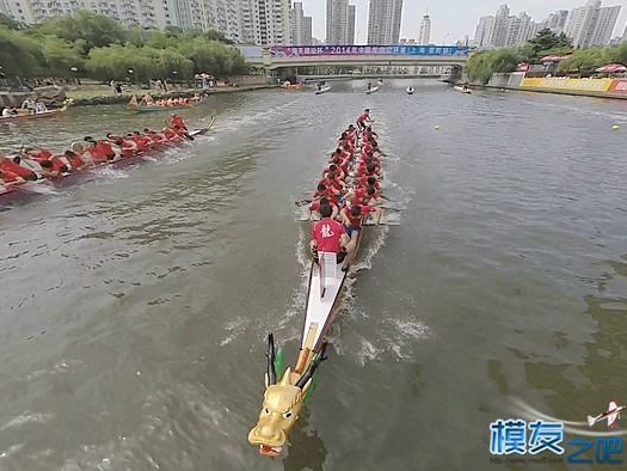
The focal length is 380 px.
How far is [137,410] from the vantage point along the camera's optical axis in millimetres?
5709

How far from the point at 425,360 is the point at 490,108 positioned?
144ft

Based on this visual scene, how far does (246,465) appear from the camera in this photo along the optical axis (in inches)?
194

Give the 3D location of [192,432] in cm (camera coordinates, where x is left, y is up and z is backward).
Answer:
(173, -281, -536)

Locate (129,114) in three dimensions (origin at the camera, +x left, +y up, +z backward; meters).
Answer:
(19.14, 12.60, -38.97)

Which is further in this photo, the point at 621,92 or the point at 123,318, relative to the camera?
the point at 621,92

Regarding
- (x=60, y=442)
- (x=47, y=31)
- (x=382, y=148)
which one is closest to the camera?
(x=60, y=442)

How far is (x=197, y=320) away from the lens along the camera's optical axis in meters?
7.61

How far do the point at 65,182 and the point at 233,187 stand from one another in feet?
22.9

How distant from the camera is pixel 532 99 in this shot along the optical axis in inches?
2000

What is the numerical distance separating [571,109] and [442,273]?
133 ft

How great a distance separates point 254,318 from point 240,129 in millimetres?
25733

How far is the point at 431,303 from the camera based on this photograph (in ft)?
26.8

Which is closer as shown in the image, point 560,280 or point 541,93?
point 560,280

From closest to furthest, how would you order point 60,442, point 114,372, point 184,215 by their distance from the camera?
1. point 60,442
2. point 114,372
3. point 184,215

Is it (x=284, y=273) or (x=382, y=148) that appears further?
(x=382, y=148)

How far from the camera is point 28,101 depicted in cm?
3810

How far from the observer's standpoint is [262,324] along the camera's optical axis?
7.44m

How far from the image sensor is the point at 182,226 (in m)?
12.0

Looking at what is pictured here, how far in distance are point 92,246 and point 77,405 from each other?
6.09 m

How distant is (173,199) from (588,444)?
45.4 ft

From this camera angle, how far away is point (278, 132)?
97.4ft

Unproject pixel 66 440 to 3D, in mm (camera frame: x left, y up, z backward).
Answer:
(3464, -2869, -5244)
